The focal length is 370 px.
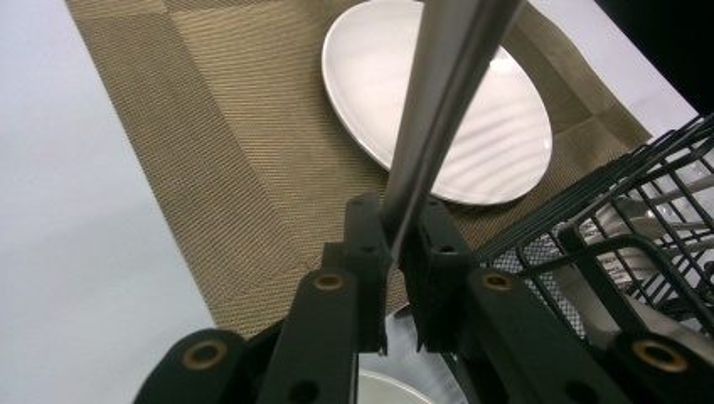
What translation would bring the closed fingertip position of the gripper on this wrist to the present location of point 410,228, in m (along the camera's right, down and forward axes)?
(0.002, 0.000, -0.026)

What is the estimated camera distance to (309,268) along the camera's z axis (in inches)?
8.14

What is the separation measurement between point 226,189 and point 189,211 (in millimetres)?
24

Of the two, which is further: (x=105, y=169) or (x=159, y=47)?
(x=159, y=47)

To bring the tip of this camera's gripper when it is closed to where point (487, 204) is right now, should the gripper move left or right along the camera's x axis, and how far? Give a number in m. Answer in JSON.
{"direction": "right", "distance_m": 0.080}

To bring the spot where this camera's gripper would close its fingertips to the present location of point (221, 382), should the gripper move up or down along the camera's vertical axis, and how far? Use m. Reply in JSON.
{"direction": "down", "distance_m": 0.019}

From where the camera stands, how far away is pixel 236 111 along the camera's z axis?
0.775ft

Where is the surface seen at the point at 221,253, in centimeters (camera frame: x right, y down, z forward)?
(-7.2, 2.8, 19.5)

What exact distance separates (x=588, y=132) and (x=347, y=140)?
26.4 centimetres

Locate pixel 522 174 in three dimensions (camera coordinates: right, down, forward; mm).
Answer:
(130, -21, 282)

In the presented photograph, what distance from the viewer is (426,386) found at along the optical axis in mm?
200

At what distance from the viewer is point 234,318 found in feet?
0.601

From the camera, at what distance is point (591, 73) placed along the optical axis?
16.34 inches

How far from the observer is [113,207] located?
0.187 m

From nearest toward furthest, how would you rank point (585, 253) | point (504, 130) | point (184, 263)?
point (585, 253)
point (184, 263)
point (504, 130)

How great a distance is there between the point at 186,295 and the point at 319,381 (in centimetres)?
15.5

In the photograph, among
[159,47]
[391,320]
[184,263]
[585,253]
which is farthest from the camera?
[159,47]

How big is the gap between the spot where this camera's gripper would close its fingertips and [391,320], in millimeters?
116

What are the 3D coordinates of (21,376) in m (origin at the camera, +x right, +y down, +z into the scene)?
(-0.136, 0.071, 0.148)

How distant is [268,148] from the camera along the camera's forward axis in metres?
0.232

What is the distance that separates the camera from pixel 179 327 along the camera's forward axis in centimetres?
17.4

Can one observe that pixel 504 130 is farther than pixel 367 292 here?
Yes

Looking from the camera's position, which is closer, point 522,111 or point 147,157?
point 147,157

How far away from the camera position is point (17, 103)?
0.193 metres

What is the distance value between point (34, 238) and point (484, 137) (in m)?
0.294

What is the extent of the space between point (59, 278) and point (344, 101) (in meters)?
0.188

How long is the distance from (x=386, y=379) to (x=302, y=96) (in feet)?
0.622
